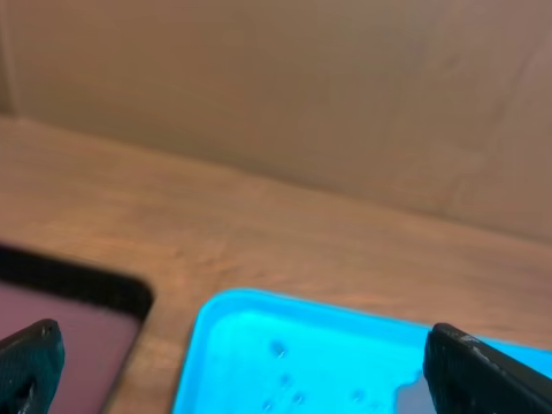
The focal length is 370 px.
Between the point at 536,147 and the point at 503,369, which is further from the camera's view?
the point at 536,147

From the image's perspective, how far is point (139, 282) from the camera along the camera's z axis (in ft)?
0.931

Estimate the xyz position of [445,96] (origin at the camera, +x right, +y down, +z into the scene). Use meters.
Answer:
(0.242, -0.159, 0.555)

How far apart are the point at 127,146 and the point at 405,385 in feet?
1.705

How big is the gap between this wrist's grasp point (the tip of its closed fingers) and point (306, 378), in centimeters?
22.5

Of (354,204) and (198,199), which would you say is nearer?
(198,199)

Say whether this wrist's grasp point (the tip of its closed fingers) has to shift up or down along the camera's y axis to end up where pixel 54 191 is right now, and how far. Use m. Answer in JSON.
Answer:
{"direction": "up", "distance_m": 0.053}

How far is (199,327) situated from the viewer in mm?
292

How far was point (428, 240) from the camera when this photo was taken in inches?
22.30

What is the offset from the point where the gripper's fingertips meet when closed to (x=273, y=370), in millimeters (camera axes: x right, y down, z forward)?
(6, 94, 197)

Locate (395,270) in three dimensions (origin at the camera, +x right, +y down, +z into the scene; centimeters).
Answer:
(14.4, 7.8, 47.0)

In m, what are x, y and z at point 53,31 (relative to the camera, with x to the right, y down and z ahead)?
(-0.361, -0.285, 0.574)

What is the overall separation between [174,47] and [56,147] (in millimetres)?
235

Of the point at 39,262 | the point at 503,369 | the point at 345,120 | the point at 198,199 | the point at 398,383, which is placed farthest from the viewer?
the point at 345,120

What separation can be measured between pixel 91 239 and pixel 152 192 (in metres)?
0.130

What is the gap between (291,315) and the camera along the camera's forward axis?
343 millimetres

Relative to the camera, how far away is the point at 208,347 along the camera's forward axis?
292mm

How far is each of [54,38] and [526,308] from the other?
2.555 ft

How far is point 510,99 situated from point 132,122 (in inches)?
22.96

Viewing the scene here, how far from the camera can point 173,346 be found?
0.950ft

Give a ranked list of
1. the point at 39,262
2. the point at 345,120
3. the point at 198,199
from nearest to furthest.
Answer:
the point at 39,262 < the point at 198,199 < the point at 345,120

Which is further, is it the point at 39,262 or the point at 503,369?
the point at 39,262

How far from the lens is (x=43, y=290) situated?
29.1cm

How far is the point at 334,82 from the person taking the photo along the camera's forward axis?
553 millimetres

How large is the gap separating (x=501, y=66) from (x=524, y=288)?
300mm

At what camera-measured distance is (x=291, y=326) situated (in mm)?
338

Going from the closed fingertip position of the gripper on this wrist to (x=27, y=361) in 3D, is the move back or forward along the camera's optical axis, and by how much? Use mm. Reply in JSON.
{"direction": "back", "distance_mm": 19}
